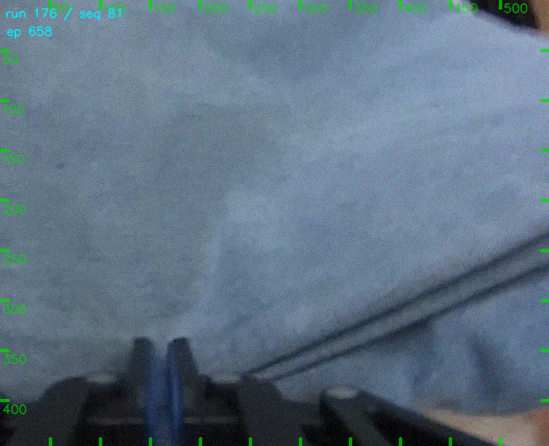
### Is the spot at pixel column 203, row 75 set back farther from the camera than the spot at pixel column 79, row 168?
yes

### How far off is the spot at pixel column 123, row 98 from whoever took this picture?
7.3 inches.

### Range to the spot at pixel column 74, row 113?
Its depth is about 6.7 inches.

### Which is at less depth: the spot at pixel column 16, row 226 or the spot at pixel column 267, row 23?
It's the spot at pixel column 16, row 226.

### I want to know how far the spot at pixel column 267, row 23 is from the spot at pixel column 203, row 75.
About 2.1 inches.

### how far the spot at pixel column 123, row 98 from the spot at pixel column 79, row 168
Estimated: 1.5 inches.

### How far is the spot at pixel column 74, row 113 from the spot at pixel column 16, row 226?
Close to 2.0 inches.

